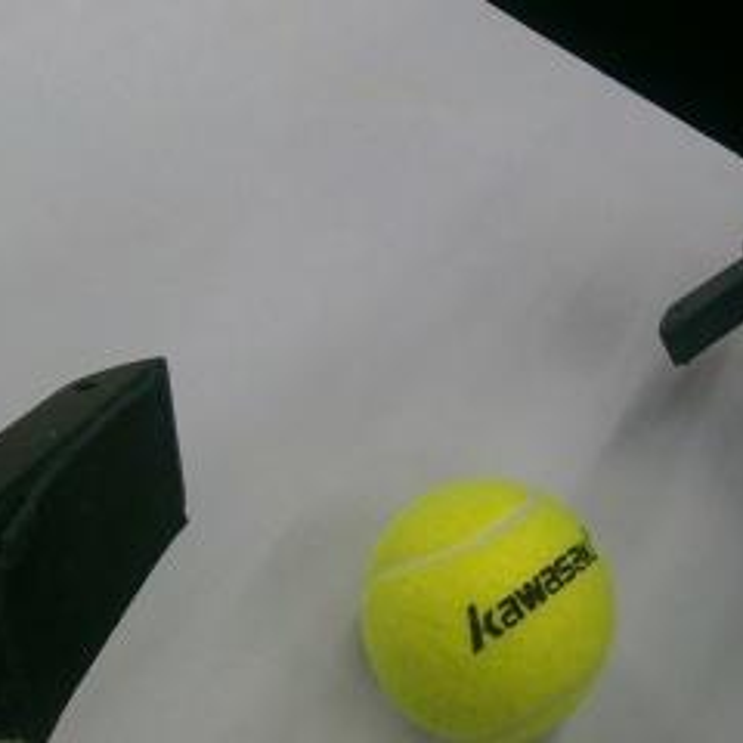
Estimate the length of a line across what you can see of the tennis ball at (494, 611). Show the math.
Physical span ≈ 6.0 cm
Opposite edges: (363, 611), (611, 611)
Span in pixels = 611 - 363 = 248 px
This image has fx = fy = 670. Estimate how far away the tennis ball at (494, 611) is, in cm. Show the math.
Depth = focal length * physical span / span in pixels = 670 * 6.0 / 248 = 16.2 cm
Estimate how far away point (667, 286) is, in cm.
32.6
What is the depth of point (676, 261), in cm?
33.8
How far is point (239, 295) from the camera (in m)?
0.255
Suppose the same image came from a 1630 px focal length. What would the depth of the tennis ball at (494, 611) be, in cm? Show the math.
Depth = focal length * physical span / span in pixels = 1630 * 6.0 / 248 = 39.4 cm
